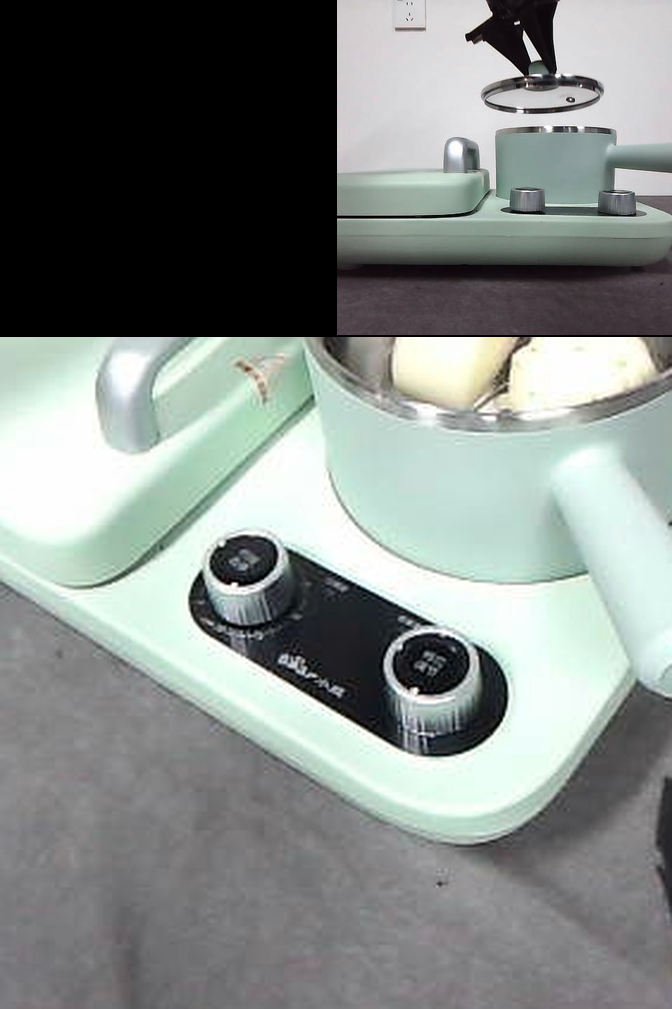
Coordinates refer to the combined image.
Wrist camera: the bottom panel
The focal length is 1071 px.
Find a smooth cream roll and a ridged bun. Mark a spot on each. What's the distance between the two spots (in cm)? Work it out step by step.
Smooth cream roll: pixel (456, 342), depth ≈ 40.2 cm
Ridged bun: pixel (587, 359), depth ≈ 38.5 cm
Offset across the image ≈ 4.5 cm
Depth offset = 40.2 - 38.5 = 1.7 cm
Straight-line distance = √(offset across the image² + depth offset²) = √(4.5² + 1.7²) = 4.8 cm
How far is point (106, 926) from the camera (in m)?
0.396
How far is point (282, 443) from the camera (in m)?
0.473
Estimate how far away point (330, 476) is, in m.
0.456
